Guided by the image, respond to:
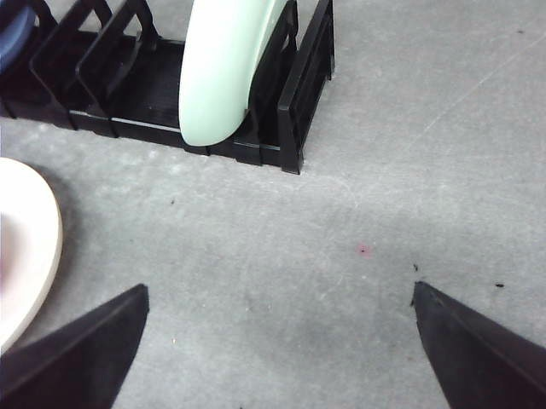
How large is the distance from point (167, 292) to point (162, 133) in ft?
0.45

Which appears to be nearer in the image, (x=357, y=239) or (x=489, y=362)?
(x=489, y=362)

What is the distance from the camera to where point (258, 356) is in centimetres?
25.3

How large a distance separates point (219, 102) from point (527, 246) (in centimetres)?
22.4

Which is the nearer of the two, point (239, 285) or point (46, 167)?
point (239, 285)

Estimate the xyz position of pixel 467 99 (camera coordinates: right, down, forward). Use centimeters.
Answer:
(15.7, -8.8, 32.6)

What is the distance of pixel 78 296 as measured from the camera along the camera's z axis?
290 millimetres

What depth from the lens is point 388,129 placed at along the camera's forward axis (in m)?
0.32

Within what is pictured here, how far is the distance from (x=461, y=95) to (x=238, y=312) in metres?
0.26

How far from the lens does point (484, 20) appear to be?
1.197 feet

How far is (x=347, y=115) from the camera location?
33.4cm

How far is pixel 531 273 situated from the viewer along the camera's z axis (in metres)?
0.26

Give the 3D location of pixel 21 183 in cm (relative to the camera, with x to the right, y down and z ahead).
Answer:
(-22.5, -1.7, 33.7)

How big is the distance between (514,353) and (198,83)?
178 millimetres

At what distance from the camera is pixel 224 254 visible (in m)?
0.29

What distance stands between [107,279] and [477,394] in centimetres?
27.1

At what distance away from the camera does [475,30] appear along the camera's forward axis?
361 millimetres

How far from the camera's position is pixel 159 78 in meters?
0.38

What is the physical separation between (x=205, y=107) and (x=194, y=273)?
0.13 m

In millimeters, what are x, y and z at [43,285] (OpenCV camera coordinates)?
(-171, 59, 280)

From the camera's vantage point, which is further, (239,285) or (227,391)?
(239,285)

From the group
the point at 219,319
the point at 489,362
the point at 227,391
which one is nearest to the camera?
the point at 489,362

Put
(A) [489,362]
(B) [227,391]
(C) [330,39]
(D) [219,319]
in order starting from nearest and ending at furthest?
(A) [489,362]
(B) [227,391]
(D) [219,319]
(C) [330,39]
